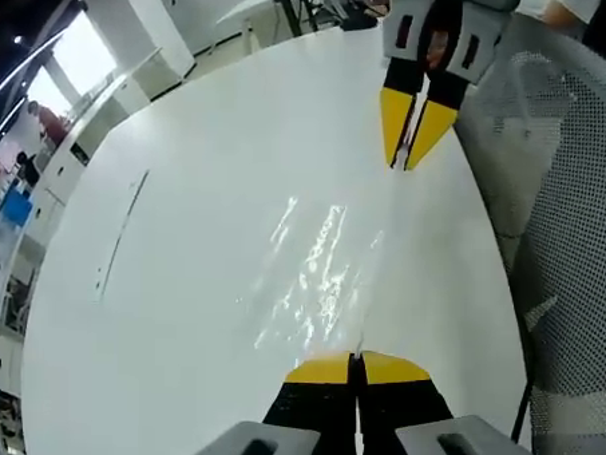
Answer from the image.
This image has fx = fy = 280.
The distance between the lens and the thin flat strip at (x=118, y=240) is 18.5 inches.
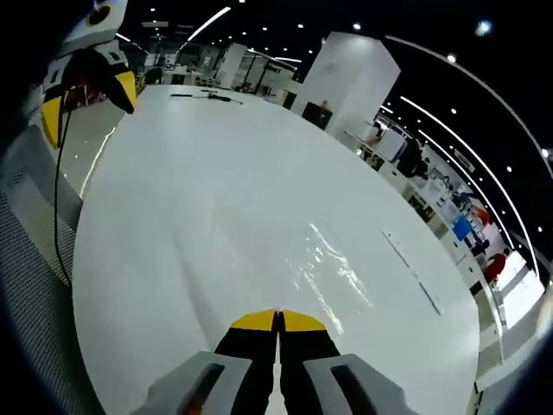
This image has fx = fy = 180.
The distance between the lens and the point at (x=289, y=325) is 3.4 inches.
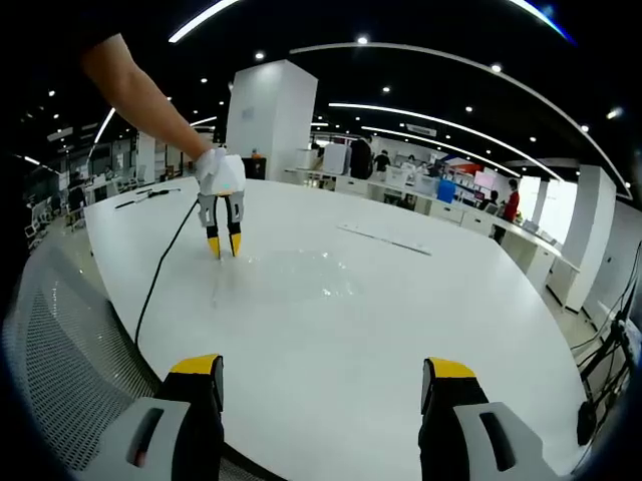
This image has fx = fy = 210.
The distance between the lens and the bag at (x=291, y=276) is 14.8 inches.
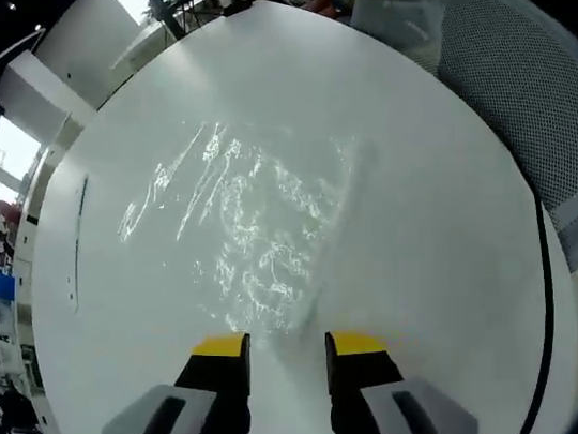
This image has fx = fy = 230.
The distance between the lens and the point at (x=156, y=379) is 5.9 inches.
